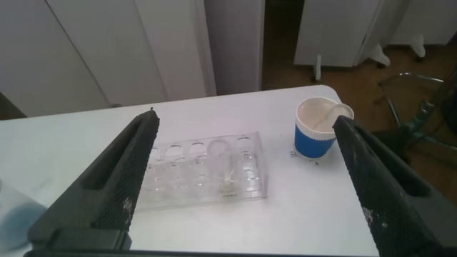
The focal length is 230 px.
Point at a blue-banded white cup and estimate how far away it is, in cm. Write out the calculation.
Pixel: (318, 113)
Opposite edges: (295, 150), (333, 100)
Span in the image = sqrt((333 - 295)^2 + (150 - 100)^2) = 63 px
True span: about 10.3 cm
Distance = focal length * true span / span in the image = 230 * 10.3 / 63 = 37.6 cm
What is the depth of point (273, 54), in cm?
177.5
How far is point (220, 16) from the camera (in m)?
1.07
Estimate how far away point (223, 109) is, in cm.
49.8
